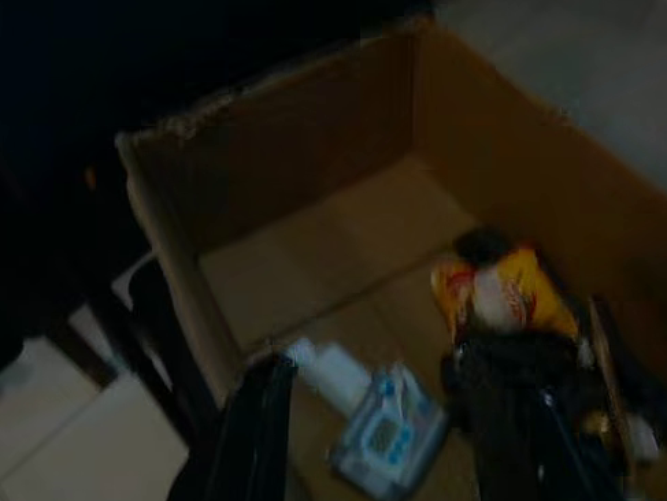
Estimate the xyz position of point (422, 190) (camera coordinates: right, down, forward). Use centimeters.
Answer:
(9.4, -6.2, 60.0)

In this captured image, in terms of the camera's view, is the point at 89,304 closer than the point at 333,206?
Yes

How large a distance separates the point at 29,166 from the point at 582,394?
443mm

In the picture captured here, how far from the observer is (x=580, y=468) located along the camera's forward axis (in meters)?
0.07

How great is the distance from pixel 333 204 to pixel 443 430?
27.1cm

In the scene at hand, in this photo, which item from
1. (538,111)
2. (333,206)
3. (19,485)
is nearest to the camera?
(538,111)

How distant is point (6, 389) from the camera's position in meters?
0.96

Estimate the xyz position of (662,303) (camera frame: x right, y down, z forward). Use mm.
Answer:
(228, 37, 393)

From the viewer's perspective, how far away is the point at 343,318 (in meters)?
0.52

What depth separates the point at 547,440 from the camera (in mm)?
79

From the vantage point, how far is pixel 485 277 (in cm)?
46.8

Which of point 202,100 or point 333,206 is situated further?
point 333,206

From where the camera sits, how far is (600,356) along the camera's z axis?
16.48 inches

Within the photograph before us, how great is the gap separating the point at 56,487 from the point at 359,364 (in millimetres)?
663

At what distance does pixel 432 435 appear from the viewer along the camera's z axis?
42.1 centimetres

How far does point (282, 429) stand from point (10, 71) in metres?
0.41

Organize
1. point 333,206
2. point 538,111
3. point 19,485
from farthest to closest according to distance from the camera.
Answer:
point 19,485
point 333,206
point 538,111

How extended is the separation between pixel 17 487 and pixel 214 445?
3.236ft

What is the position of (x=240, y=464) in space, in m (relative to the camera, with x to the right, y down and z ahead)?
(-0.012, 0.029, 0.074)

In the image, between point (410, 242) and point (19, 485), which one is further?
point (19, 485)

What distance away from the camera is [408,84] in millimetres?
559

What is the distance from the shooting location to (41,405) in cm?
93.8

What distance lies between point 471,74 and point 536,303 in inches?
7.80
